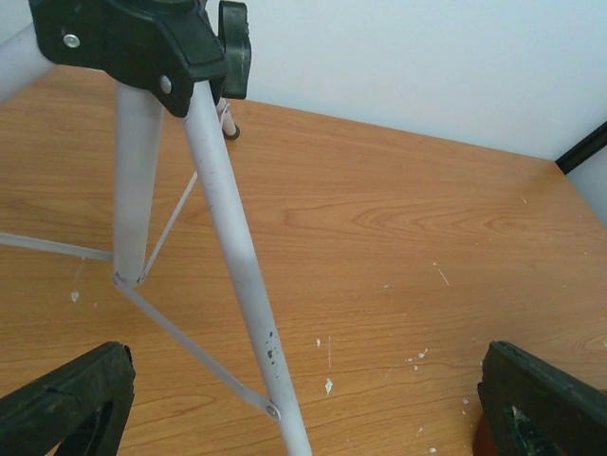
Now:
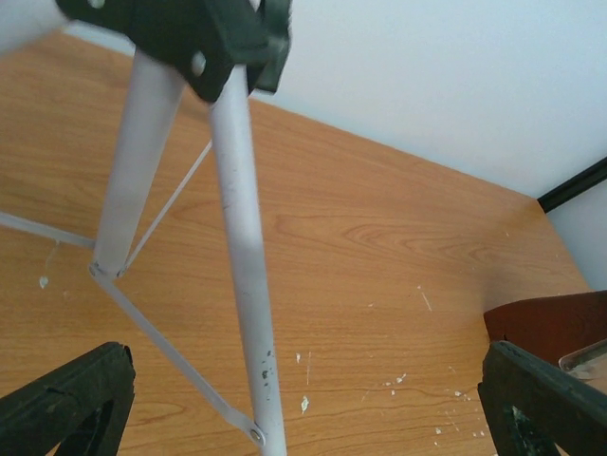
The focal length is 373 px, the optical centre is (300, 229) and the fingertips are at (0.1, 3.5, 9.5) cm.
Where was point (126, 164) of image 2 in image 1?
[124, 180]
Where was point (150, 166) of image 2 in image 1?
[146, 181]
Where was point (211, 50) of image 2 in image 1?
[173, 72]
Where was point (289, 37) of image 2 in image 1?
[250, 45]
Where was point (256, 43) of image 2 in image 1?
[212, 58]
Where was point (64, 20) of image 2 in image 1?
[50, 63]
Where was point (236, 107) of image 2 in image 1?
[206, 118]
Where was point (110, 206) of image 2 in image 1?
[118, 222]
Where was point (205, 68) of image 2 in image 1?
[171, 88]
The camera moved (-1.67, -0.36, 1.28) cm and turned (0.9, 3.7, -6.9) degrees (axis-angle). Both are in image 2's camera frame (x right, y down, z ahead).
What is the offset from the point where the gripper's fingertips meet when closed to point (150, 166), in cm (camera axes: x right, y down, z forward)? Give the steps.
Same point in image 1: (146, 181)
Lens distortion: small
Corrected for the turn = (146, 181) rotated by (-0.9, -3.7, 6.9) degrees = (124, 166)
Disparity in x = 124 - 150 = -26 px
Pixels from centre = 124 - 300 = -176 px
Depth = (focal length * move right - pixels from centre * move ahead) / disparity = (373 * (-1.67) - (-176) * 1.28) / (-26) = (-622.91 - (-225.28)) / (-26) = -397.63 / (-26) = 15.3 cm
Right of the camera = (x - centre x) * depth / focal length = (150 - 300) * 15.3 / 373 = -6.2 cm
Down from the camera = (y - centre y) * depth / focal length = (166 - 229) * 15.3 / 373 = -2.6 cm
From the fingertips = (right, down, depth) - fingertips = (-6.2, -2.6, 15.3) - (0.1, 3.5, 9.5) = (-6.3, -6.1, 5.8) cm
Would the fingertips close on that exact spot? no
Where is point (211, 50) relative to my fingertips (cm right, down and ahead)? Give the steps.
Same point in image 1: (173, 72)
Lens distortion: small
Corrected for the turn = (173, 72) rotated by (-0.9, -3.7, 6.9) degrees = (167, 60)
Disparity in x = 167 - 211 = -44 px
Pixels from centre = 167 - 300 = -133 px
Depth = (focal length * move right - pixels from centre * move ahead) / disparity = (373 * (-1.67) - (-133) * 1.28) / (-44) = (-622.91 - (-170.24)) / (-44) = -452.67 / (-44) = 10.3 cm
Right of the camera = (x - centre x) * depth / focal length = (211 - 300) * 10.3 / 373 = -2.5 cm
Down from the camera = (y - centre y) * depth / focal length = (50 - 229) * 10.3 / 373 = -4.9 cm
From the fingertips = (right, down, depth) - fingertips = (-2.5, -4.9, 10.3) - (0.1, 3.5, 9.5) = (-2.6, -8.4, 0.8) cm
Would the fingertips close on that exact spot? no
